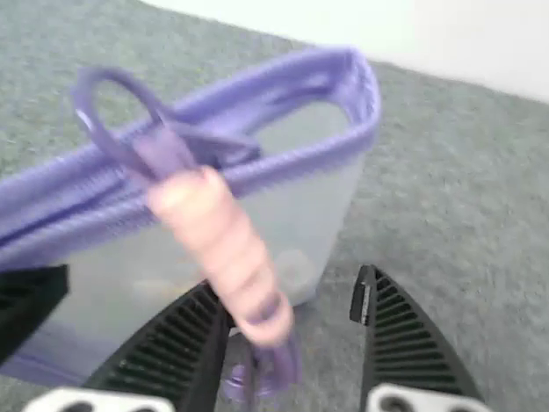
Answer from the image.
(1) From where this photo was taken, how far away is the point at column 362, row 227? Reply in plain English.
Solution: 323 mm.
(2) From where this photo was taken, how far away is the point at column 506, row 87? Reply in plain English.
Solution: 424 mm.
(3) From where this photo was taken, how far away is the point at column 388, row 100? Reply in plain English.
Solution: 411 mm.
